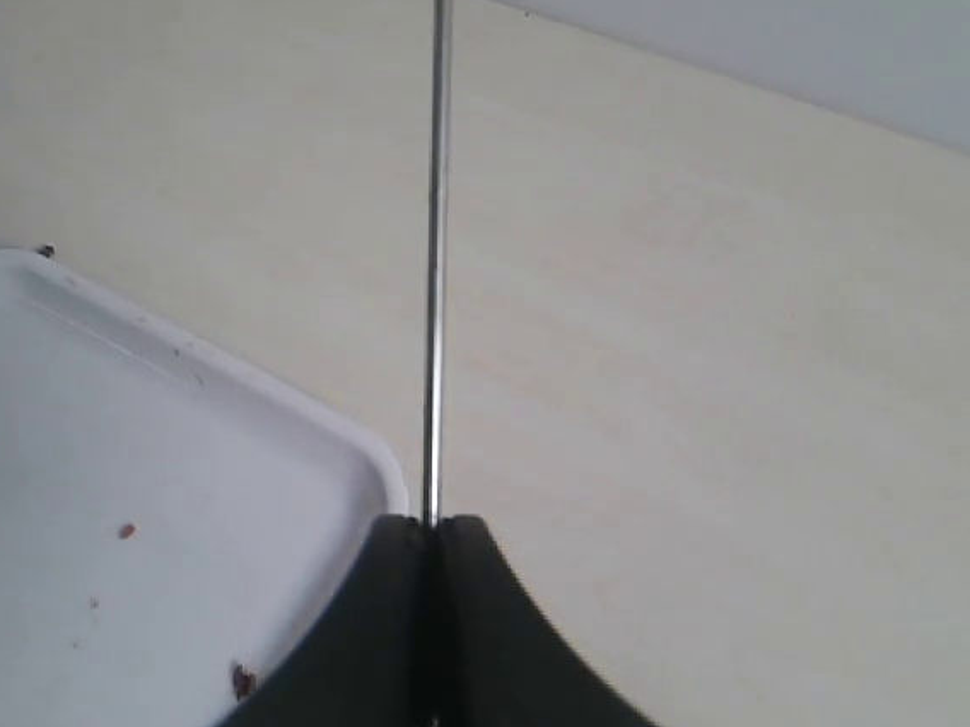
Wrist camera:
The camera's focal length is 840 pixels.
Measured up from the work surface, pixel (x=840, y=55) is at 2.4 centimeters.
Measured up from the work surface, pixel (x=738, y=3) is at 3.1 centimeters.
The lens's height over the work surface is 24.4 centimeters.
